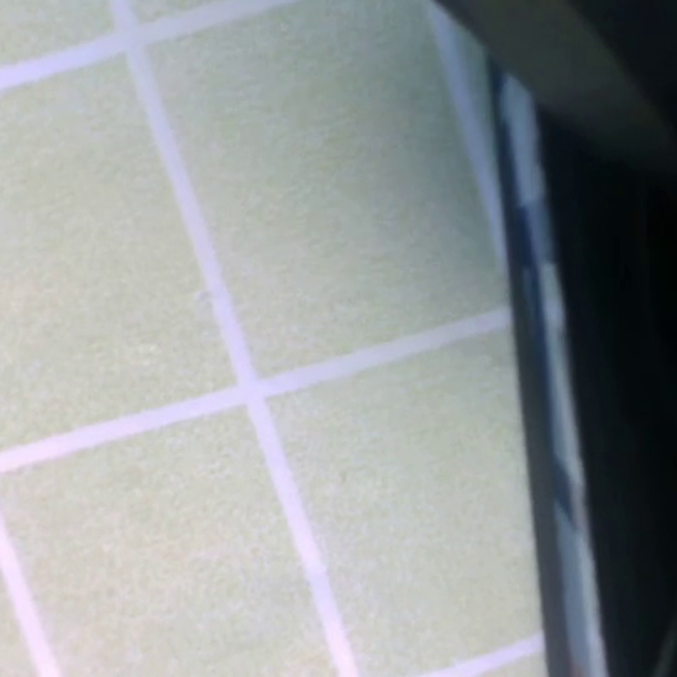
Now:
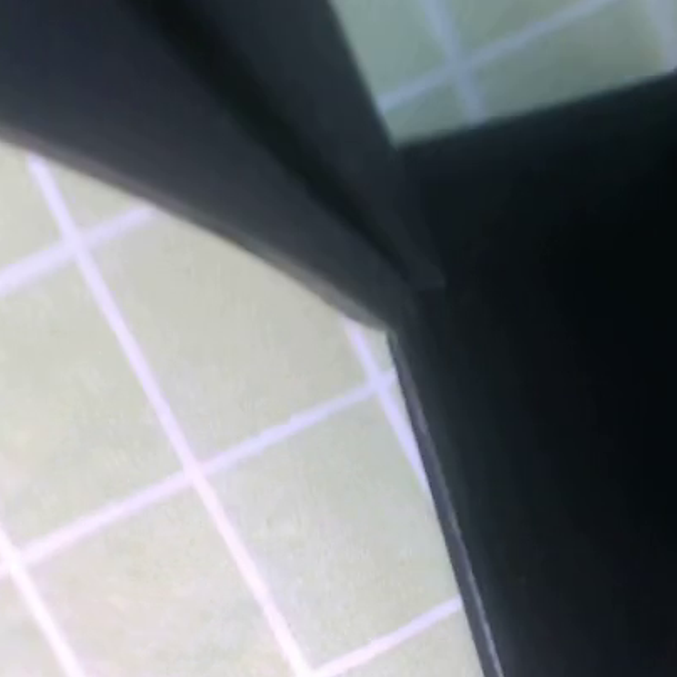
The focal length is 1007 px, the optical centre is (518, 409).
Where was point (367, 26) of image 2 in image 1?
out of view
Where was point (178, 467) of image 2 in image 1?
[230, 381]
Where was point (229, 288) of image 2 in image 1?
[342, 133]
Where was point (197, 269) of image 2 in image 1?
[301, 97]
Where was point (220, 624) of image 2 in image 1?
[252, 605]
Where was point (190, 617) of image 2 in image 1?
[212, 589]
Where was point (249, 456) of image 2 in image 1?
[330, 379]
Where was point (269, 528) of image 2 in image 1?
[341, 484]
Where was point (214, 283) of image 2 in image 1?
[322, 121]
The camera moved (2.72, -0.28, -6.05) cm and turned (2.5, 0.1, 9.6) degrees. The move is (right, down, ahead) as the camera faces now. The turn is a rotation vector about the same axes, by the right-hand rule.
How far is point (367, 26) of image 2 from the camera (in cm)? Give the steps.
In image 1: out of view, so can't triangulate
Estimated depth ≈ 19.2 cm
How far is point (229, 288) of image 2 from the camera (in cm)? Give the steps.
In image 1: (342, 133)
Lens distortion: small
Without the rotation = (342, 133) rotated by (-2.5, -0.1, -9.6) degrees = (303, 212)
Parallax in y = 212 - 288 = -76 px
Pixels from centre = 212 - 409 = -197 px
Depth = (focal length · move down - pixels from centre · move ahead) / parallax = (1007 · (-0.28) - (-197) · (-6.05)) / (-76) = (-281.96 - 1191.85) / (-76) = -1473.81 / (-76) = 19.4 cm
